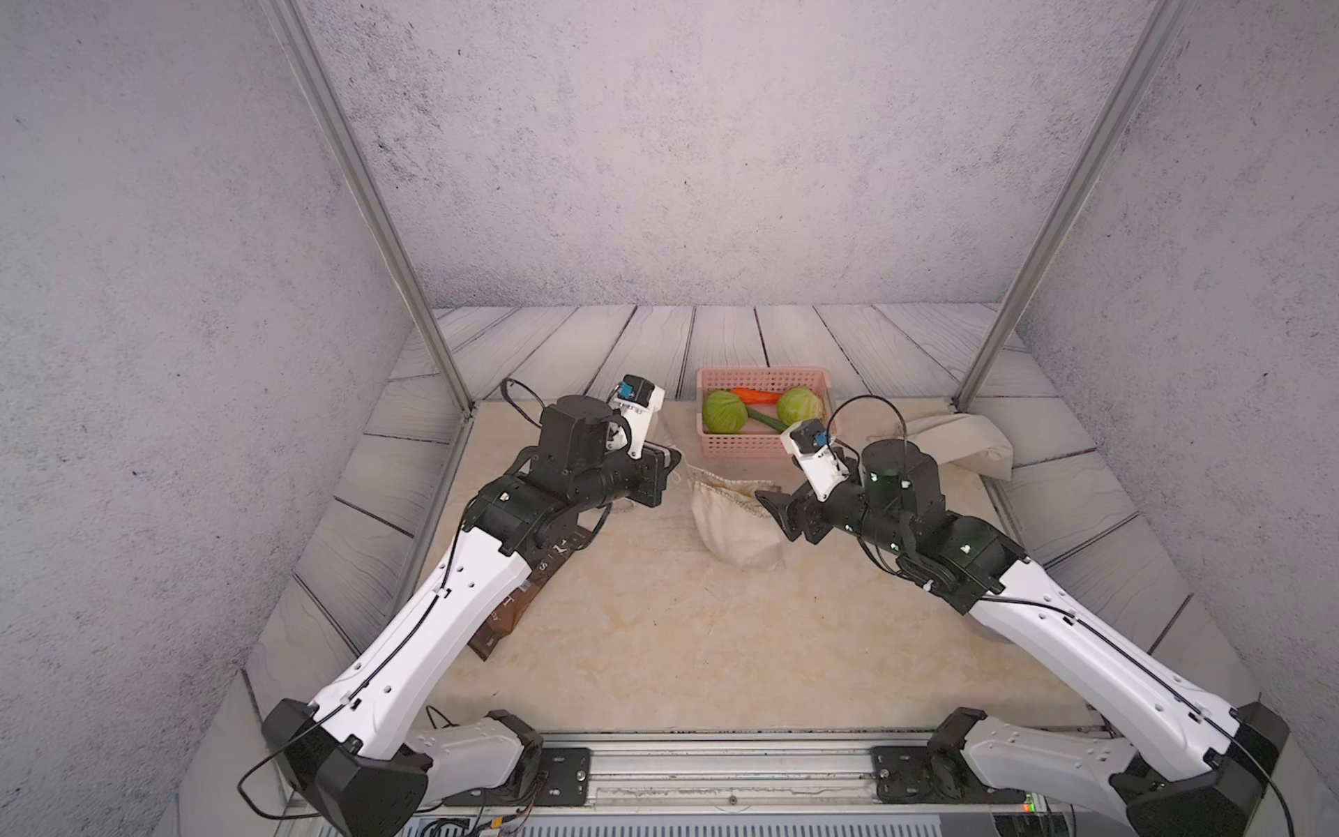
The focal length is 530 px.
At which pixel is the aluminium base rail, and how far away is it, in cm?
(645, 774), 75.8 cm
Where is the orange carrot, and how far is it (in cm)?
(749, 395), 122.0 cm
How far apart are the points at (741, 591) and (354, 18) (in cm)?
103.8
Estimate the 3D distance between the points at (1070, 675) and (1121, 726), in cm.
4.7
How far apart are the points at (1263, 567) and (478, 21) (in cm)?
122.1
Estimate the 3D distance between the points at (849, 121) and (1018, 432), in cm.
70.1
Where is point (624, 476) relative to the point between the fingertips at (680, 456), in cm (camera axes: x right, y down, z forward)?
-6.2, 1.9, -10.8
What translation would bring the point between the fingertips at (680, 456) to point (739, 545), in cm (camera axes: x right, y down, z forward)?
9.1, 14.3, 12.0
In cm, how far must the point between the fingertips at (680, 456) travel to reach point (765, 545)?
22.6
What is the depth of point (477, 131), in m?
0.839
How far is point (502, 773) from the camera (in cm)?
61.6
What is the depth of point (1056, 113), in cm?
82.1
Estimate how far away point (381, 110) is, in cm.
81.3
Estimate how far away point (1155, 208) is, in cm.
75.6
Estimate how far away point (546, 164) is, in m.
0.880
